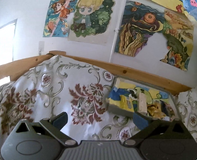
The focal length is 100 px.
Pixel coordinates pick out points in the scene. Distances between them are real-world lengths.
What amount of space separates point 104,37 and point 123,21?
15.9 centimetres

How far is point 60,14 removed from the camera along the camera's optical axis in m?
0.589

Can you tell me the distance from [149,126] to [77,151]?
2.50 inches

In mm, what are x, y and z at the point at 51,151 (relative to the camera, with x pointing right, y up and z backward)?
(-28, -41, -44)

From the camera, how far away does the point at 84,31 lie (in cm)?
59.3

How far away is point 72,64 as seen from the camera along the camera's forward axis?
0.441 m

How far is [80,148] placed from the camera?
5.1 cm

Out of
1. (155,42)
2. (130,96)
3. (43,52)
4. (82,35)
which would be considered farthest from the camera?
(43,52)

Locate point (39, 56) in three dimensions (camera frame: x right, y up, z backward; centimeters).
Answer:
(-32.2, 13.5, -47.7)

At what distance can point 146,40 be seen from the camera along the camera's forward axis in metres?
0.531

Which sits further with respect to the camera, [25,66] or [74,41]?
[74,41]

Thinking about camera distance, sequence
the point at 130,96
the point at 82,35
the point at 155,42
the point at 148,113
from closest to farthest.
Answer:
the point at 148,113
the point at 130,96
the point at 155,42
the point at 82,35

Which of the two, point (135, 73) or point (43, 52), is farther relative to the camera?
point (43, 52)

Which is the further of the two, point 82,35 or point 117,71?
point 82,35

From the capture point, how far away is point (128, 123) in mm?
341

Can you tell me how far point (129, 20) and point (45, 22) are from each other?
2.028 ft

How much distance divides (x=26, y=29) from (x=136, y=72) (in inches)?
38.87

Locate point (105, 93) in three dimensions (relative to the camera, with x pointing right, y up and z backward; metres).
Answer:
(0.027, -0.057, -0.418)

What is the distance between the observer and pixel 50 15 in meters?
0.605

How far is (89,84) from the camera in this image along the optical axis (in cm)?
40.9

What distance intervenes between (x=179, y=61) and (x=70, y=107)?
69.0 cm

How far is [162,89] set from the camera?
0.519 meters

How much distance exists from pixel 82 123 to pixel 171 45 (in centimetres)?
65.5
